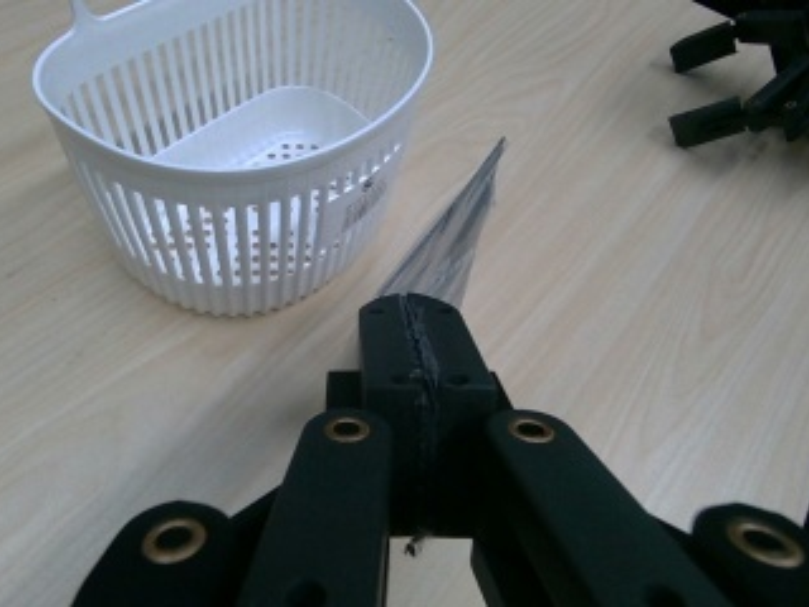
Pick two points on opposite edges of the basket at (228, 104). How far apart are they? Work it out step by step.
Actual size ≈ 12.6 cm
Opposite edges: (69, 158), (400, 158)
Apparent size = 400 - 69 = 331 px
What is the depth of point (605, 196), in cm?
34.3
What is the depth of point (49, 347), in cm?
24.3
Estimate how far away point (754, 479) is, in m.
0.249
